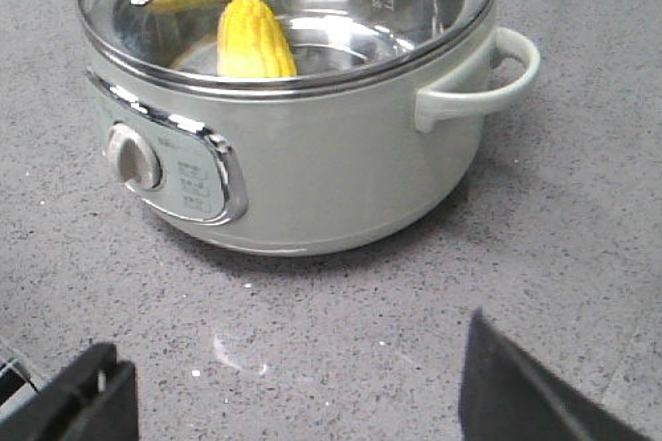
How far must I push the gripper forward so the fingertips line up with the corn seen at (252, 41) in centimetres? Round it.
=> 32 centimetres
From fingertips to the pot handle seen at (437, 105), what's the distance in centimetres? Round it.
=> 22 centimetres
The corn seen at (252, 41) relative to the end effector axis, up/down, as seen from the wrist camera in centimetres? Round it.
=> Up by 2 centimetres
In this wrist-cam shot, is the corn seen at (252, 41) right of the fingers? True or false?
=> False
